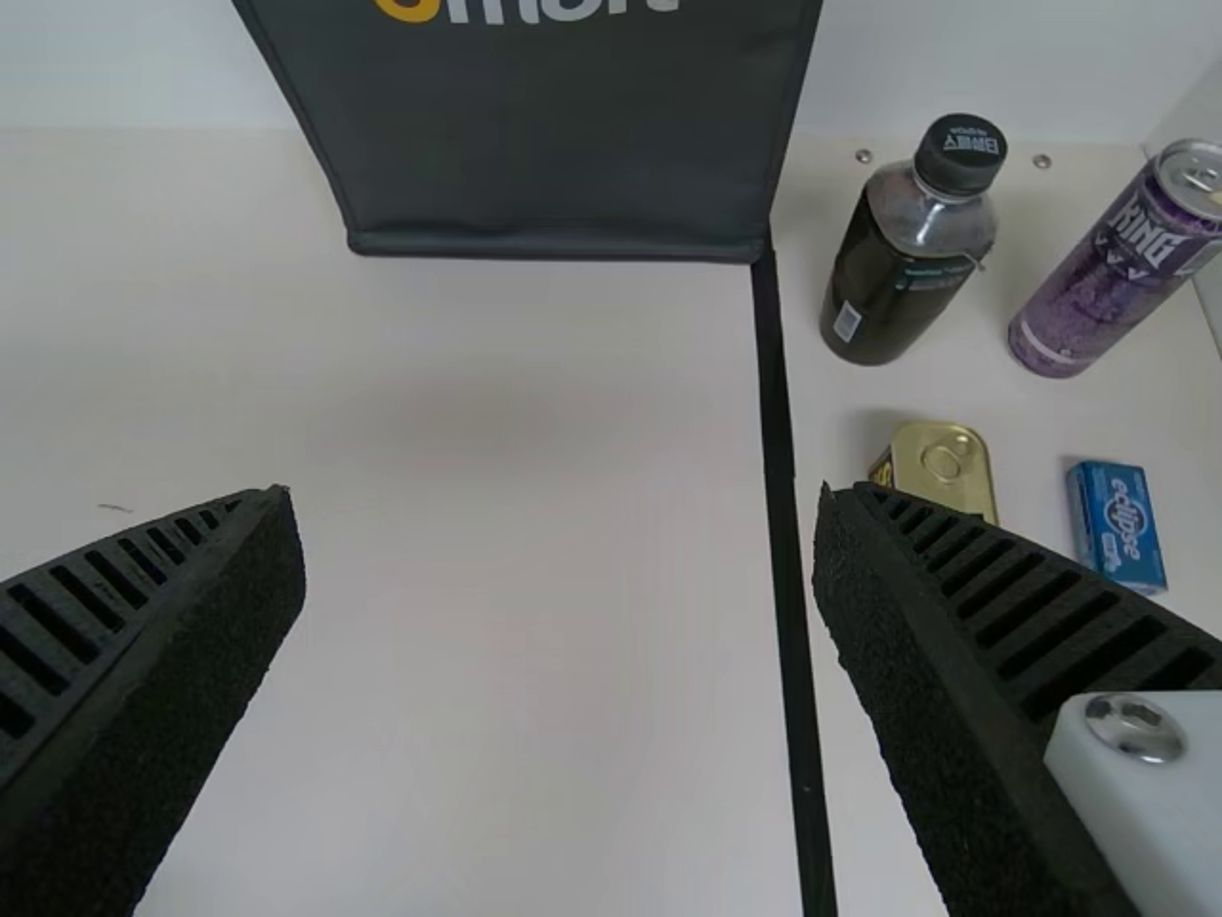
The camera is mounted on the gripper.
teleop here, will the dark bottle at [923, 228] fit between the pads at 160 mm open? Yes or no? yes
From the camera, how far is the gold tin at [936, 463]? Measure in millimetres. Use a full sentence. The z-distance from the camera to the gold tin at [936, 463] is 425 mm.
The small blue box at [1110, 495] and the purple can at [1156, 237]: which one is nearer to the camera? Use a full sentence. Comparing the small blue box at [1110, 495] with the purple can at [1156, 237], the nearer to the camera is the purple can.
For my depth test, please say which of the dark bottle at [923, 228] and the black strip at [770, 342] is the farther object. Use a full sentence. Comparing how far the dark bottle at [923, 228] and the black strip at [770, 342] are from the camera, the farther is the black strip.
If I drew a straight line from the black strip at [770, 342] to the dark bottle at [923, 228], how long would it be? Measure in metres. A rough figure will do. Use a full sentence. Measured in 3D, the distance from the black strip at [770, 342] to the dark bottle at [923, 228] is 0.14 m.
